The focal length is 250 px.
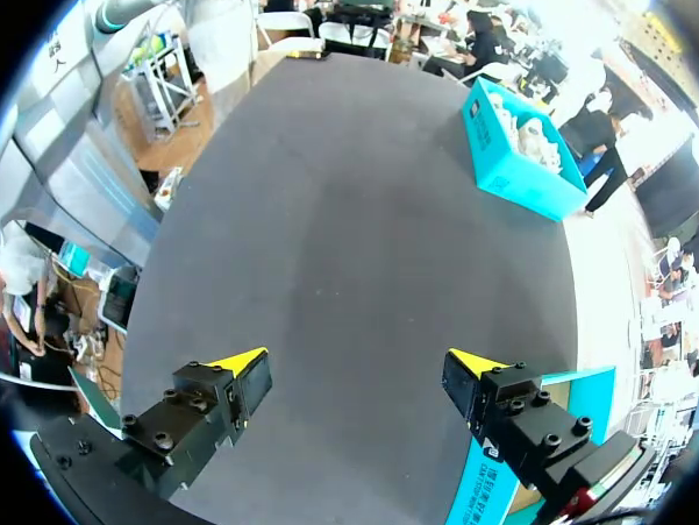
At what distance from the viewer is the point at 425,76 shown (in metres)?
0.689

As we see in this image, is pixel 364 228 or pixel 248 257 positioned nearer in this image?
pixel 248 257

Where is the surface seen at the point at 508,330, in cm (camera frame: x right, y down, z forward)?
(30.2, 12.8, 38.2)

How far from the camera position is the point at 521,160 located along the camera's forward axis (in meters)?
0.372

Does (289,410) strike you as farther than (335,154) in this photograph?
No

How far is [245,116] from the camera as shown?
507 mm

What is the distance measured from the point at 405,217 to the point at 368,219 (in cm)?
7.1

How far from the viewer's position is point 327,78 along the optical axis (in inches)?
23.71

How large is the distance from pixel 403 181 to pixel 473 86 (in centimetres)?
44.7

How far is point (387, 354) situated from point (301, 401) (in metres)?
0.148

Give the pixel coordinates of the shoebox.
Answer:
[518,151]

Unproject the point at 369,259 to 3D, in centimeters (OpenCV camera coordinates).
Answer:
(3.2, -0.6, 40.2)

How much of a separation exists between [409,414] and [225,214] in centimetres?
46.4

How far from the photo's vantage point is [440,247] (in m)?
0.425

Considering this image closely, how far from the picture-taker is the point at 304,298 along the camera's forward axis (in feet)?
1.209

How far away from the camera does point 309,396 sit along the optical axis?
1.041ft

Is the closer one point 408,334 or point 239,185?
point 408,334

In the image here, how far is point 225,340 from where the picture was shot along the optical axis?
13.01 inches
